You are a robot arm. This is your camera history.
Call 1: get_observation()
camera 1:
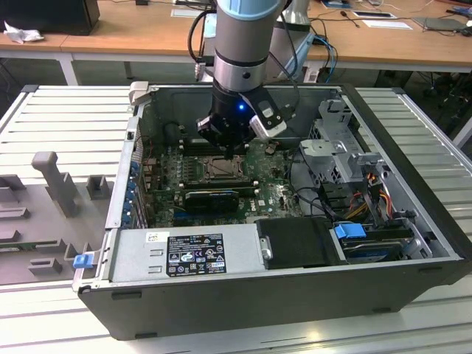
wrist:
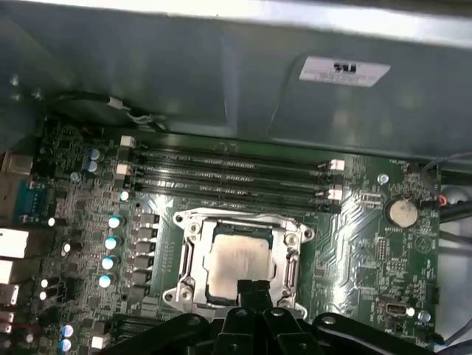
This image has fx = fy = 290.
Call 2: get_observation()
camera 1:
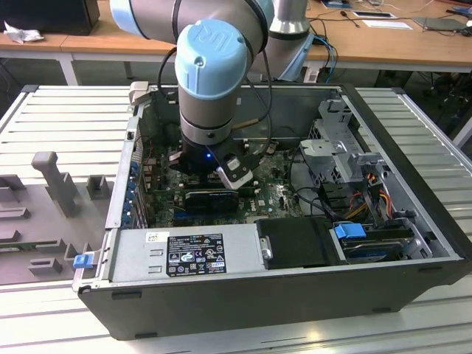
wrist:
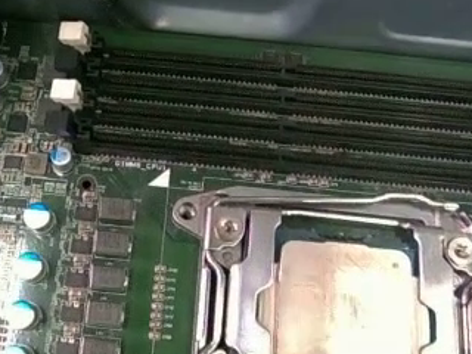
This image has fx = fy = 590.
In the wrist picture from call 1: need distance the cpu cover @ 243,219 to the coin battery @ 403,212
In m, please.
Looks like 0.114 m.
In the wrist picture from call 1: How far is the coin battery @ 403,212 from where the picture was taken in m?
Somewhere near 0.208 m.
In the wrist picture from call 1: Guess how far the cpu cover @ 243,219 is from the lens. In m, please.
0.211 m.
